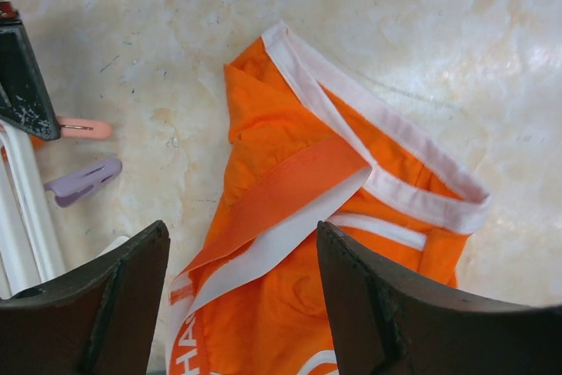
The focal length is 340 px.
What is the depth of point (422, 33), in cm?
21.3
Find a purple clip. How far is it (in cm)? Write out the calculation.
Pixel: (76, 185)
Opposite edges: (55, 195), (121, 168)
Size in pixels = sqrt((121 - 55)^2 + (195 - 168)^2) = 71 px
Actual size ≈ 5.8 cm
Depth = focal length * actual size / size in pixels = 340 * 5.8 / 71 = 27.8 cm
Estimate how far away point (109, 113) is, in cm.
30.2
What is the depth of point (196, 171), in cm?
26.9
